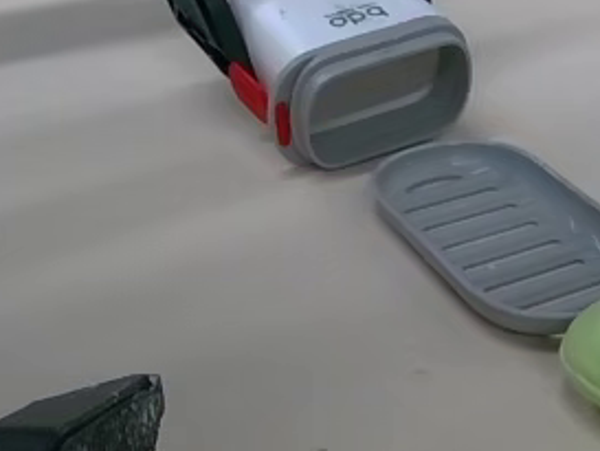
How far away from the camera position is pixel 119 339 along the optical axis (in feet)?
0.742

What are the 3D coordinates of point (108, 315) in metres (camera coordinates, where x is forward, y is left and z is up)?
(0.236, 0.052, -0.025)

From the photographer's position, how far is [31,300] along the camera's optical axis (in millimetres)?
245

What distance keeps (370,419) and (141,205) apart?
12.4cm

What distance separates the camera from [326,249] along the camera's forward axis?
0.254 meters

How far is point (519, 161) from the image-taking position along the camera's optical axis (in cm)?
27.0

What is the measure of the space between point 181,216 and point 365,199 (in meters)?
0.059

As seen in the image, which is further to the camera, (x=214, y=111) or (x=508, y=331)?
(x=214, y=111)

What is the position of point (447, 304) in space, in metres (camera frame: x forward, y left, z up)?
(0.227, -0.040, -0.022)

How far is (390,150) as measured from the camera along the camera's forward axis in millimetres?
293

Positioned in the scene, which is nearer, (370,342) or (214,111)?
(370,342)

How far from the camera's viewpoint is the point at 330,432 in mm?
188

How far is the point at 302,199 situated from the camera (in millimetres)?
278

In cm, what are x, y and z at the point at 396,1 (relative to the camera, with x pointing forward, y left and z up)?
(28.7, -3.2, 7.3)

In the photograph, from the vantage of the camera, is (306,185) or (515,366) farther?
(306,185)

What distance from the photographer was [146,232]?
270mm

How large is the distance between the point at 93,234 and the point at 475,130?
0.444 feet

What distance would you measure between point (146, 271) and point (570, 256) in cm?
12.2

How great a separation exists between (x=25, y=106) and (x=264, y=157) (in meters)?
0.108

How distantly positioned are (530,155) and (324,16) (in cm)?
7.9

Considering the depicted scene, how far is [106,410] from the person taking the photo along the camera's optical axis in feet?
0.285
